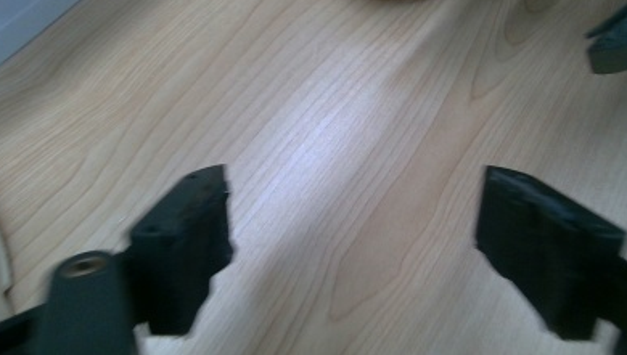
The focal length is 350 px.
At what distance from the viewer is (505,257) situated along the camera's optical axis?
8.3 cm

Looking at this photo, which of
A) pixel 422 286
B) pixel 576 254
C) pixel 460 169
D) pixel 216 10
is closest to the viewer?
pixel 576 254

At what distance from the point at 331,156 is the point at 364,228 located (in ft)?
0.120

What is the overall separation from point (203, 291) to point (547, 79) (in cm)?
19.8

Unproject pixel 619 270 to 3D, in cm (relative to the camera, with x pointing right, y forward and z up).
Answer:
(5.5, 6.1, -1.7)

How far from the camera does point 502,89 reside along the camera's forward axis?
180 millimetres

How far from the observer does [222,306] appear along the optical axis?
0.137 metres

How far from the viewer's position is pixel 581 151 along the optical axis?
0.549ft

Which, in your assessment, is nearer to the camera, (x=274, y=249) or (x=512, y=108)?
(x=274, y=249)

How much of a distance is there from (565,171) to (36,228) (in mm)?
238

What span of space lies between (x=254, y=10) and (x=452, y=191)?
0.470ft

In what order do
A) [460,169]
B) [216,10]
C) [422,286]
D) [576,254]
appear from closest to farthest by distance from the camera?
1. [576,254]
2. [422,286]
3. [460,169]
4. [216,10]

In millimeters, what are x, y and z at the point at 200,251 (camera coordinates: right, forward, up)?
(-25, 78, -17)

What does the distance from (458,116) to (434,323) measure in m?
0.099

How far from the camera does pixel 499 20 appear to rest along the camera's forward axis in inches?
7.81

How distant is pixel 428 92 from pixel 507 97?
4.1cm

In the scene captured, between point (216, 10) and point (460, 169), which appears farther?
point (216, 10)

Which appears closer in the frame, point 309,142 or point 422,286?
point 422,286

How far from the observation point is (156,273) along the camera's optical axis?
0.068 metres

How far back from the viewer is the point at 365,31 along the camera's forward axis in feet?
0.630

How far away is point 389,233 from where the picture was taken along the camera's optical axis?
149 millimetres

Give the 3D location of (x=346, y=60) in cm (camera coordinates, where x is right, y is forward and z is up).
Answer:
(1.7, 18.4, 6.2)

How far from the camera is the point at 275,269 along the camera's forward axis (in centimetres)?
14.2
